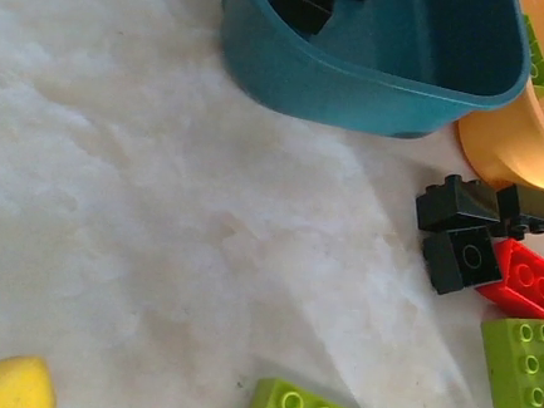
Prompt: the spot at pixel (93, 333) or the spot at pixel (390, 205) nearer to camera
Use a full sentence.
Response: Of the spot at pixel (390, 205) and the spot at pixel (93, 333), the one nearer the lens is the spot at pixel (93, 333).

Prompt: What's the camera's distance to the spot at pixel (387, 186), in inches? Use a full sentence.
Response: As far as I can tell, the spot at pixel (387, 186) is 11.0 inches from the camera.

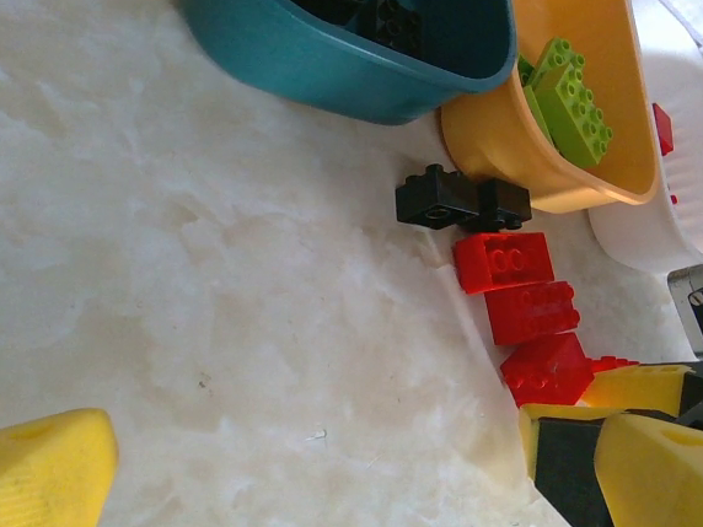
Prompt: the spot at pixel (428, 121) or the spot at pixel (634, 44) nearer to camera
Use a full sentence.
Response: Of the spot at pixel (634, 44) and the spot at pixel (428, 121), the one nearer the lens is the spot at pixel (428, 121).

Prompt: What's the camera's distance to the spot at pixel (178, 273), in inches? Use a full sentence.
Response: As far as I can tell, the spot at pixel (178, 273) is 7.4 inches from the camera.

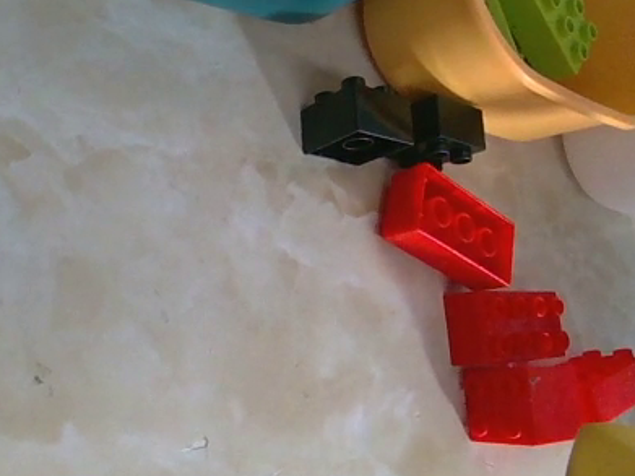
Prompt: the spot at pixel (473, 429) or the spot at pixel (270, 242) nearer to camera
Use a full sentence.
Response: Of the spot at pixel (270, 242) and the spot at pixel (473, 429), the one nearer the lens is the spot at pixel (270, 242).

Prompt: What's the camera's distance to the spot at pixel (262, 434), in inches? Use a full sentence.
Response: As far as I can tell, the spot at pixel (262, 434) is 8.7 inches from the camera.

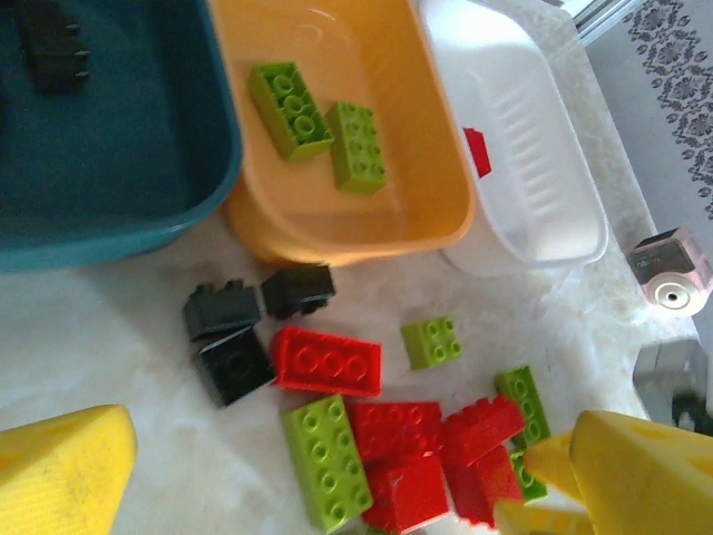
Prompt: the spot at pixel (379, 397) or the spot at pixel (693, 42) nearer to camera
Use a full sentence.
Response: Of the spot at pixel (693, 42) and the spot at pixel (379, 397), the one nearer the lens is the spot at pixel (379, 397).

Prompt: What's the camera's distance to the spot at pixel (238, 392), in inches? Use a full sentence.
Response: As far as I can tell, the spot at pixel (238, 392) is 8.7 inches from the camera.

